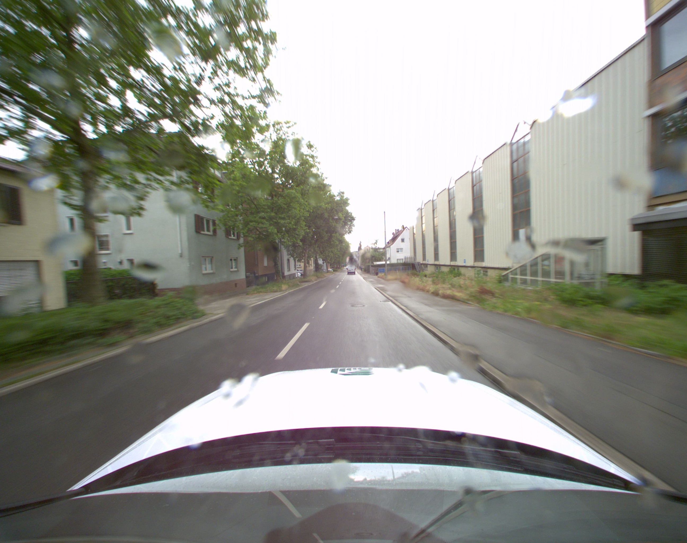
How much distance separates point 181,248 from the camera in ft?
59.9

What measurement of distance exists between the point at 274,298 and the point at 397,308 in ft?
25.2

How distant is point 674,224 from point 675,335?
7.66 metres

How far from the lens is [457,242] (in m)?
27.8

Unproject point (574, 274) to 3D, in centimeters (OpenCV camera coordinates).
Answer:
(902, 15, 1024)

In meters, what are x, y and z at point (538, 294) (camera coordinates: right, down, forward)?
(7.07, 0.91, 9.54)

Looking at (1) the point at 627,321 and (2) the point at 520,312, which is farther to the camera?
(2) the point at 520,312

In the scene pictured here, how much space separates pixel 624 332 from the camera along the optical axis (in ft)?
15.5

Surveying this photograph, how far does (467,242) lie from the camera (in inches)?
1004

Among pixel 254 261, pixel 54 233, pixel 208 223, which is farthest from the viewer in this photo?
pixel 254 261

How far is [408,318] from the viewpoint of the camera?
25.9 ft

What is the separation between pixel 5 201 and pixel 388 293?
16.0 metres

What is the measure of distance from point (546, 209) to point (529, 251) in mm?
2953

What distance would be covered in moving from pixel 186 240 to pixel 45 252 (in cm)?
831

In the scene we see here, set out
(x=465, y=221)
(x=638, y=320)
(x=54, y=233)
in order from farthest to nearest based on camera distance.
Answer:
(x=465, y=221)
(x=54, y=233)
(x=638, y=320)

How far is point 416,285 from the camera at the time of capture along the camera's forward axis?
55.9ft

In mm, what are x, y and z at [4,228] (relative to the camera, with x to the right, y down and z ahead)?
(-11939, -1435, 8925)

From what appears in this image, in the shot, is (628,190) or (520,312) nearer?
(520,312)

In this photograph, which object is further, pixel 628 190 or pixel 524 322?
pixel 628 190

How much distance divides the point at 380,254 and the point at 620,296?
64.4 metres

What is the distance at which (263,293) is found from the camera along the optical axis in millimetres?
18762

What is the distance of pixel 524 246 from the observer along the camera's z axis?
1732 centimetres

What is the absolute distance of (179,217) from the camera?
18153 millimetres
